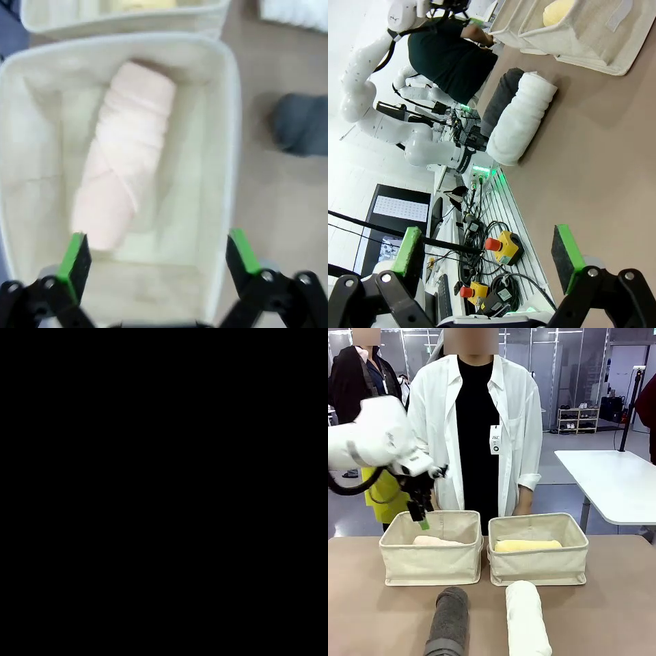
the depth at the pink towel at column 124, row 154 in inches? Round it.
10
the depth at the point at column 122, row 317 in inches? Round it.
9
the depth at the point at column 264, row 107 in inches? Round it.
12
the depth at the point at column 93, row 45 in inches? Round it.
7
